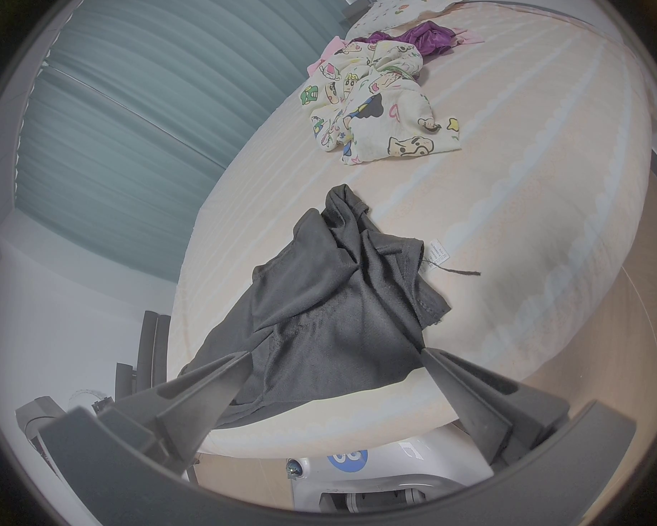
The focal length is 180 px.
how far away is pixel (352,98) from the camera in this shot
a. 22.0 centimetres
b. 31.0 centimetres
a.

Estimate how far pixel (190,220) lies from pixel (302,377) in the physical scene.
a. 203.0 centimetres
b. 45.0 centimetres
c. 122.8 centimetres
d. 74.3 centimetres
a.

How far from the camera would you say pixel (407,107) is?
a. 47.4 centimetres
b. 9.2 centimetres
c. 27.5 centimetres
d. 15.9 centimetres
d.

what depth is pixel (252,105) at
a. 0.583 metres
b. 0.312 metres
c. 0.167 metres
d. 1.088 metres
d.

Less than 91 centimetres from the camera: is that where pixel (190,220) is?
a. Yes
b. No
b.

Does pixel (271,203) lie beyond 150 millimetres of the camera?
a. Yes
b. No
a.

